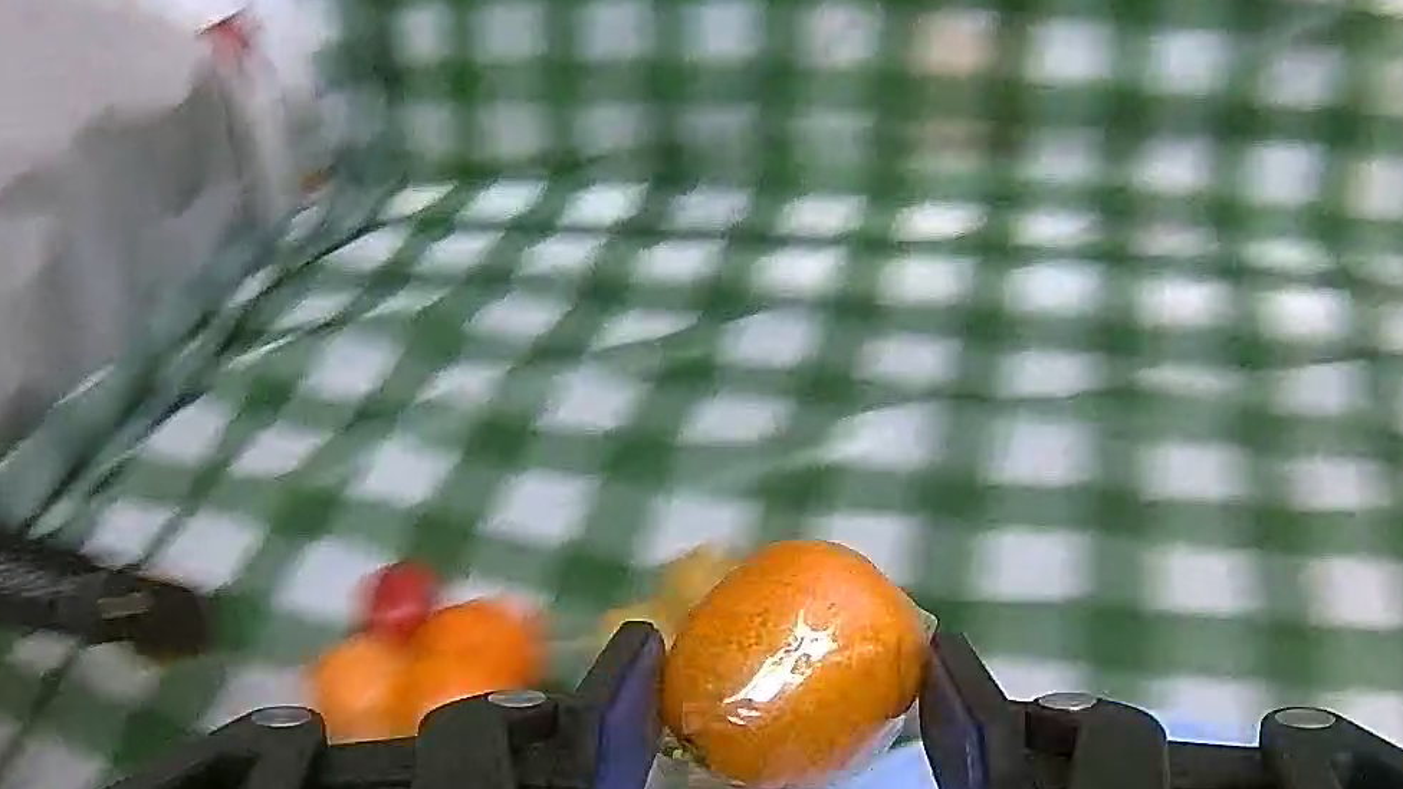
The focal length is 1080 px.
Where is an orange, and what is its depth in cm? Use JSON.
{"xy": [795, 660], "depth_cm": 13.1}
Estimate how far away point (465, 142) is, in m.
0.60
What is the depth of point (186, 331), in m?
0.46
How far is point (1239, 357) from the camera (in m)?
0.45
